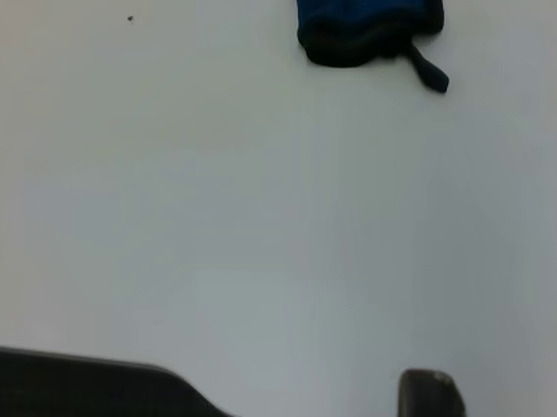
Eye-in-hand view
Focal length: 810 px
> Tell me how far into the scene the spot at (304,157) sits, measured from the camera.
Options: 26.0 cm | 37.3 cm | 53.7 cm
53.7 cm
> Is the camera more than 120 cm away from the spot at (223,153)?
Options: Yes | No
No
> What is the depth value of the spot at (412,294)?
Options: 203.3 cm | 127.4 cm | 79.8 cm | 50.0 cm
50.0 cm
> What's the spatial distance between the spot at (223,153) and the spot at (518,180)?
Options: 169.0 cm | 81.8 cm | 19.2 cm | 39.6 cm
19.2 cm
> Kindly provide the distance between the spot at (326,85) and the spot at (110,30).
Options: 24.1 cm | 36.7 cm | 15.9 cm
15.9 cm
